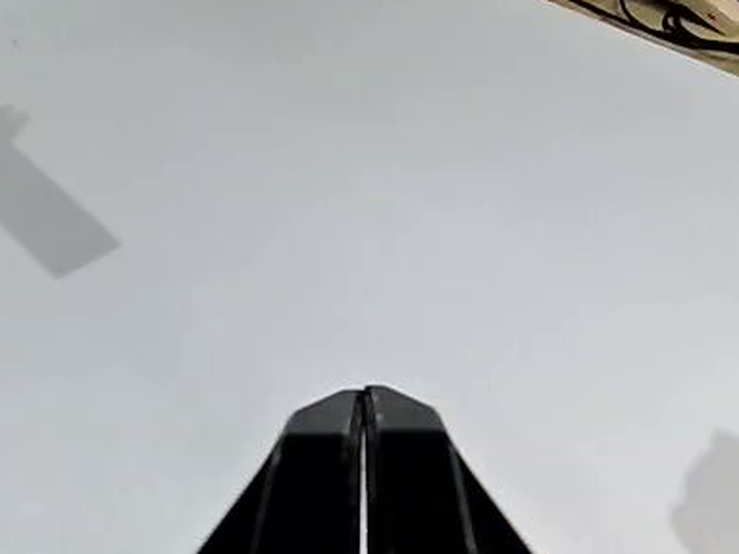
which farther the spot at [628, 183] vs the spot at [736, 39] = The spot at [736, 39].
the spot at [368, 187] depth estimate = 25 centimeters.
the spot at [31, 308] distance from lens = 20 centimeters.
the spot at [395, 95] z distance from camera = 31 centimeters.
